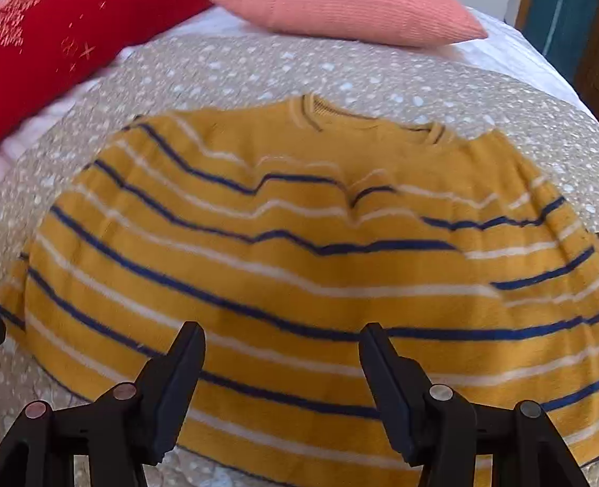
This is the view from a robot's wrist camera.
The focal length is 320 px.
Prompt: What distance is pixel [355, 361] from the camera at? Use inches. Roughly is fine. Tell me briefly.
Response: Pixel [355, 361] has a depth from the camera of 5 in.

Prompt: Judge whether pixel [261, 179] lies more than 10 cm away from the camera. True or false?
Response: True.

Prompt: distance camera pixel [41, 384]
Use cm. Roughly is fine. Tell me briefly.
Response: Pixel [41, 384] appears at a camera distance of 14 cm.

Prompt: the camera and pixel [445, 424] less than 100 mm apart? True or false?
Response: True.

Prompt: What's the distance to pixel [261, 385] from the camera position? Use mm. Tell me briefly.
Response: The z-distance from the camera to pixel [261, 385] is 128 mm.

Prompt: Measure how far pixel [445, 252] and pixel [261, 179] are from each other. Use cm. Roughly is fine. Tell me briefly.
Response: The vector from pixel [445, 252] to pixel [261, 179] has a length of 11 cm.

